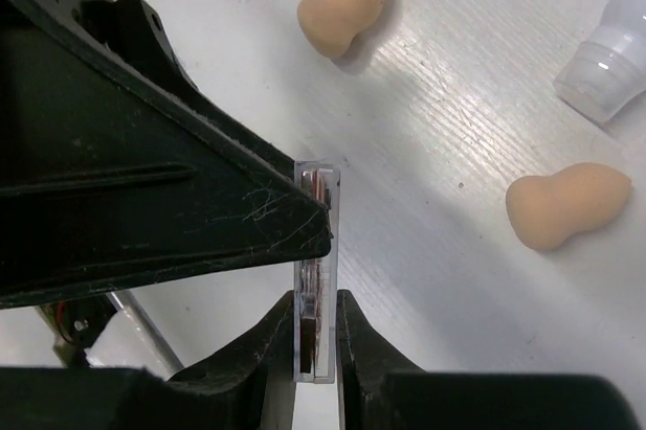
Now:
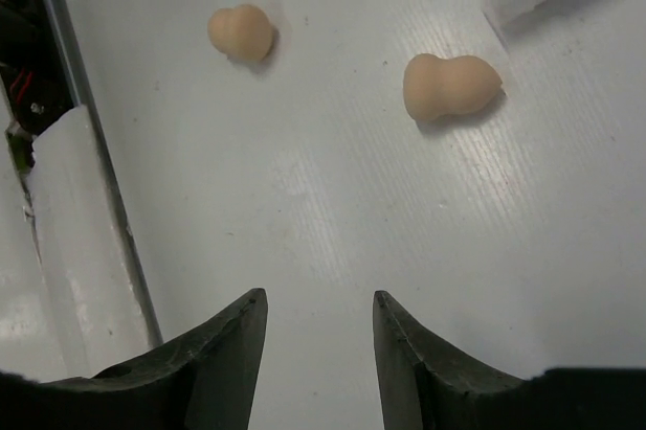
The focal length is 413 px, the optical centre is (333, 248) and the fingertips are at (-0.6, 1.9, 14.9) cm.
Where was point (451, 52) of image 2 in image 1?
[540, 154]
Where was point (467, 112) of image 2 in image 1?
[600, 225]
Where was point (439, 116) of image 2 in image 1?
[565, 239]
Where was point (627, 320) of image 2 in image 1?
out of view
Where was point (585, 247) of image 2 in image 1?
out of view
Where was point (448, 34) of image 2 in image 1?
[528, 135]
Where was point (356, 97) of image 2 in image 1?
[440, 230]
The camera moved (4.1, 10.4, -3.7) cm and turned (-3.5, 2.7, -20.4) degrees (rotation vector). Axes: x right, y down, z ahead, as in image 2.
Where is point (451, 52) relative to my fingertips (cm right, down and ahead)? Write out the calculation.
Match in image 1: (540, 154)
Lens distortion: small
Corrected for the turn = (540, 154) rotated by (3.5, -2.7, 20.4) degrees = (542, 204)
Parallax in y = 204 − 52 = 152 px
Pixels from centre = 204 − 248 = -44 px
Depth = (focal length × move down − pixels from centre × move ahead) / parallax = (413 × 10.4 − (-44) × (-3.7)) / 152 = (4295.2 − 162.8) / 152 = 4132.4 / 152 = 27.2 cm
Right of the camera ≈ 7.9 cm
Down from the camera ≈ -13.0 cm
From the fingertips = (right, down, depth) − fingertips = (7.9, -13.0, 27.2) − (-0.6, 1.9, 14.9) = (8.5, -14.9, 12.3) cm
Is that point where the fingertips would close? no
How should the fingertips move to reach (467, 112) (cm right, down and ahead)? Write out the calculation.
Match in image 1: (600, 225)
Lens distortion: small
Corrected for the turn = (600, 225) rotated by (3.5, -2.7, 20.4) degrees = (569, 290)
Parallax in y = 290 − 112 = 178 px
Pixels from centre = 290 − 248 = 42 px
Depth = (focal length × move down − pixels from centre × move ahead) / parallax = (413 × 10.4 − 42 × (-3.7)) / 178 = (4295.2 − (-155.4)) / 178 = 4450.6 / 178 = 25.0 cm
Right of the camera = (x − centre x) × depth / focal length = (467 − 333) × 25.0 / 413 = 8.1 cm
Down from the camera = (y − centre y) × depth / focal length = (112 − 248) × 25.0 / 413 = -8.2 cm
From the fingertips = (right, down, depth) − fingertips = (8.1, -8.2, 25.0) − (-0.6, 1.9, 14.9) = (8.7, -10.1, 10.1) cm
Is that point where the fingertips would close? no
